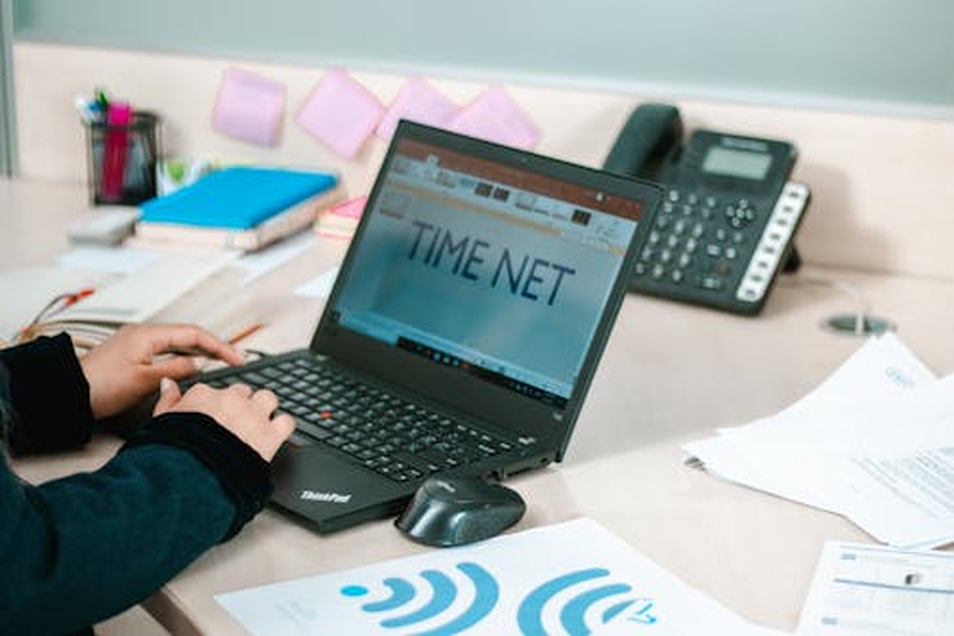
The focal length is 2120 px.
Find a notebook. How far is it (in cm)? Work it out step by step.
Pixel: (451, 325)
Edges: (290, 512), (588, 169)
Size in pixels = √((588 - 290)² + (512 - 169)²) = 454 px
True size ≈ 34.1 cm
Depth = focal length × true size / size in pixels = 2120 × 34.1 / 454 = 159.2 cm
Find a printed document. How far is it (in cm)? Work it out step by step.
Pixel: (495, 593)
Edges: (216, 596), (773, 631)
Size in pixels = √((773 - 216)² + (631 - 596)²) = 558 px
True size ≈ 35.5 cm
Depth = focal length × true size / size in pixels = 2120 × 35.5 / 558 = 134.9 cm
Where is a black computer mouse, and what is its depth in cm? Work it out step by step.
Pixel: (458, 510)
Edges: (395, 522), (523, 503)
Size in pixels = √((523 - 395)² + (522 - 503)²) = 129 px
True size ≈ 8.6 cm
Depth = focal length × true size / size in pixels = 2120 × 8.6 / 129 = 141.3 cm
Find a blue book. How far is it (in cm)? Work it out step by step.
Pixel: (237, 209)
Edges: (136, 226), (342, 190)
Size in pixels = √((342 - 136)² + (226 - 190)²) = 209 px
True size ≈ 20.4 cm
Depth = focal length × true size / size in pixels = 2120 × 20.4 / 209 = 206.9 cm
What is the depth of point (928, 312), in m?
1.923
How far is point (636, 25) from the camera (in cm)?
209.6
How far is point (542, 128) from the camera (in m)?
2.126
